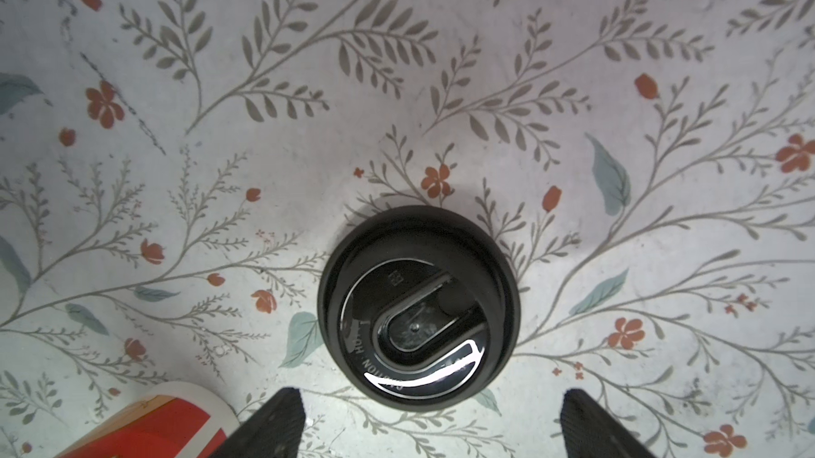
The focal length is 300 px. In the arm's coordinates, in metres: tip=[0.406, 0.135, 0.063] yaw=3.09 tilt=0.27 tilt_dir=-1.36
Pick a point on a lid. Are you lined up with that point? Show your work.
Lid: pixel (419, 307)
Going straight down, the gripper lands at: (439, 349)
Gap right in the picture ≈ -0.009 m
Gap up in the picture ≈ 0.017 m
Picture right, in the arm's axes = (cos(yaw), sin(yaw)) = (cos(3.09), sin(3.09)) = (-0.999, 0.052)
Picture up, in the arm's axes = (-sin(yaw), cos(yaw)) = (-0.052, -0.999)
Move = gap right × picture right + gap up × picture up = -0.009 × (-0.999, 0.052) + 0.017 × (-0.052, -0.999) = (0.008, -0.017) m
New position = tip + move = (0.406, 0.135) + (0.008, -0.017) = (0.414, 0.118) m
Length of the move = √(0.008² + (-0.017)²) = 0.019 m
Lined up (within 0.02 m)? 0.019 < 0.02, so yes
